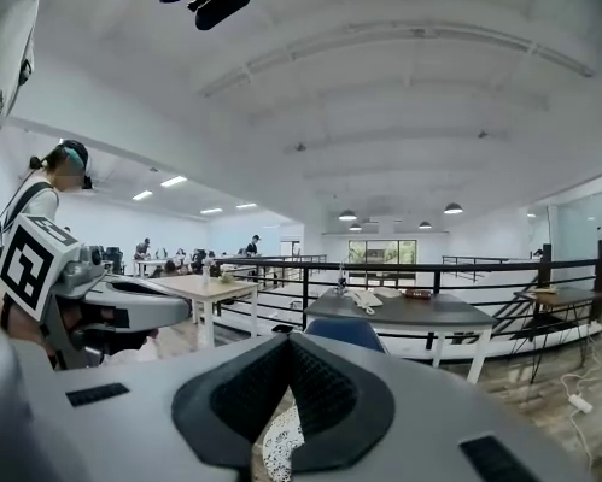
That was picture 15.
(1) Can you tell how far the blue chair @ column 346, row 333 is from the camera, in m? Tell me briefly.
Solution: Roughly 0.79 m from the viewpoint.
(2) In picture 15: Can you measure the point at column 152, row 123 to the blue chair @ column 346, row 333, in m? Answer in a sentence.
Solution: My estimate is 2.85 m.
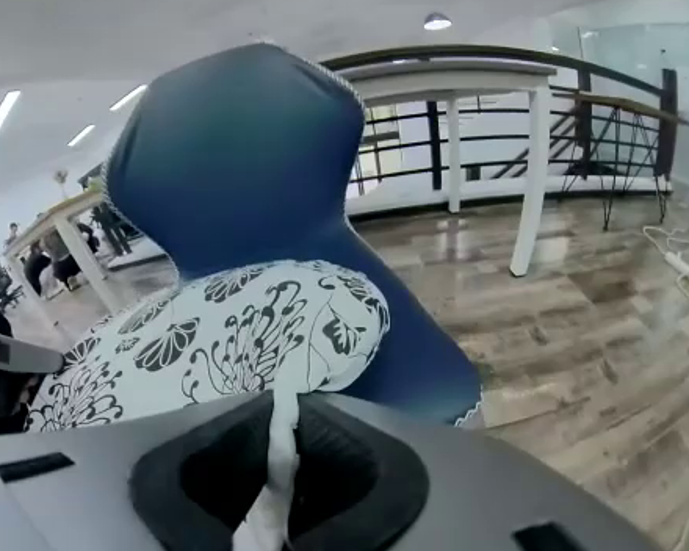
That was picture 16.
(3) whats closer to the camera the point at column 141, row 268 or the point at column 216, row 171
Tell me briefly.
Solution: The point at column 216, row 171, I think.
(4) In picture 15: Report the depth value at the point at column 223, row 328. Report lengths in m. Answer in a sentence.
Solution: I'd estimate 2.35 m.
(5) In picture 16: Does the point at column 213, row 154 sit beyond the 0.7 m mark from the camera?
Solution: Nope.
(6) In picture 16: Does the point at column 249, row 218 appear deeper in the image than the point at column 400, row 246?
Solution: Nope.
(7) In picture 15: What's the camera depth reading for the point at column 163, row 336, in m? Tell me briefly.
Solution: Somewhere near 1.86 m.
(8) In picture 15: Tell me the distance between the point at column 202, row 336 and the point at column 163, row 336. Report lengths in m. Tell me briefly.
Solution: About 0.54 m, straight-line.
